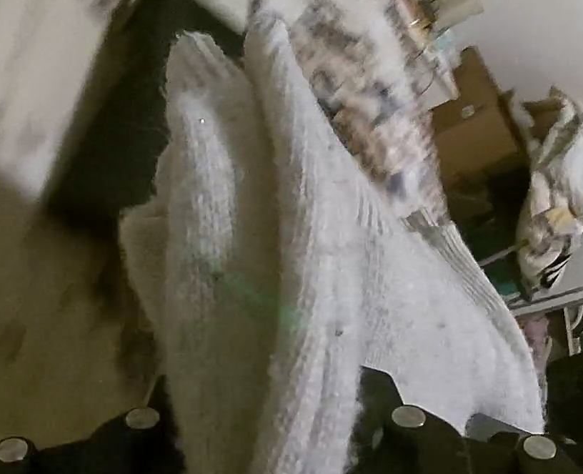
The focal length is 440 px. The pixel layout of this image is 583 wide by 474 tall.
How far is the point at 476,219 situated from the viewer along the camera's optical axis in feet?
6.689

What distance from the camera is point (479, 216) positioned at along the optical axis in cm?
198.8

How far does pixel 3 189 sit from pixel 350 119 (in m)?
0.475

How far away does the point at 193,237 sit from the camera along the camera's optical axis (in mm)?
95

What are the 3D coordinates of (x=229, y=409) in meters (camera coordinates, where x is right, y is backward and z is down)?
(-0.013, -0.086, 0.036)

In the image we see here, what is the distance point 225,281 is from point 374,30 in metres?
0.902

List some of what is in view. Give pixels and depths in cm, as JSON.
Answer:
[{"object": "bed edge stand cardboard boxes", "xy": [474, 112], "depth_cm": 159.8}, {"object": "white knitted garment", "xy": [268, 249], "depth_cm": 9.9}]

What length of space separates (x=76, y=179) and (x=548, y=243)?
65.41 inches

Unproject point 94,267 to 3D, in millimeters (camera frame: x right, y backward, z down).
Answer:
(-120, -250, 19)

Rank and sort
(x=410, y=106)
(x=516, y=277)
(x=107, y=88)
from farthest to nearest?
1. (x=516, y=277)
2. (x=410, y=106)
3. (x=107, y=88)

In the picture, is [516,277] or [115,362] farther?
[516,277]

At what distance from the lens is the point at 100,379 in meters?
0.230

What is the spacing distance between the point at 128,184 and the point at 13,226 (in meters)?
0.075

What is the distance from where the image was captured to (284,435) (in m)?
0.081

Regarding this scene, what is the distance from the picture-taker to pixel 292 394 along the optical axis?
0.085 m

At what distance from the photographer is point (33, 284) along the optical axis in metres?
0.215

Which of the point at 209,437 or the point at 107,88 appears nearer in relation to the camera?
the point at 209,437

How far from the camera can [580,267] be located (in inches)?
84.80
